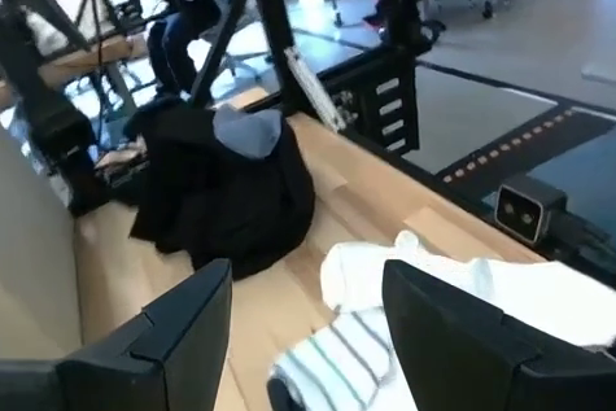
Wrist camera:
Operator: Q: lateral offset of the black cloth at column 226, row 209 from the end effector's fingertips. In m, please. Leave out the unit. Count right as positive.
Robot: -0.055
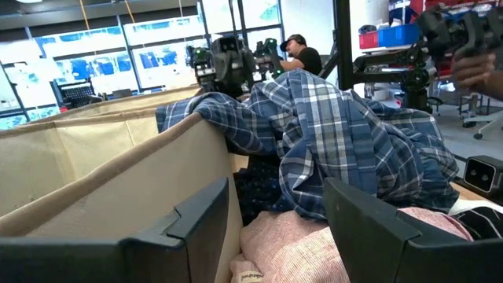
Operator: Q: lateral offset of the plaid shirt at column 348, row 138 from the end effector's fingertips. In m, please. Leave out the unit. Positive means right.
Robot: 0.093
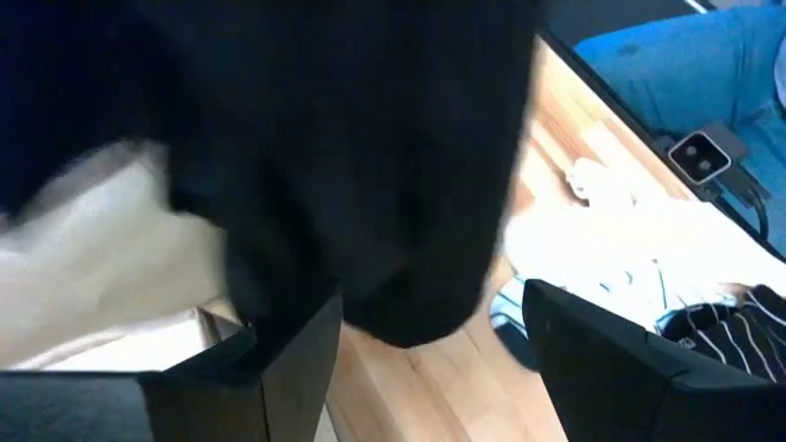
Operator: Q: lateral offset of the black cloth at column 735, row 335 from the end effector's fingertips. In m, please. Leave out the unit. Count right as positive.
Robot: 0.249
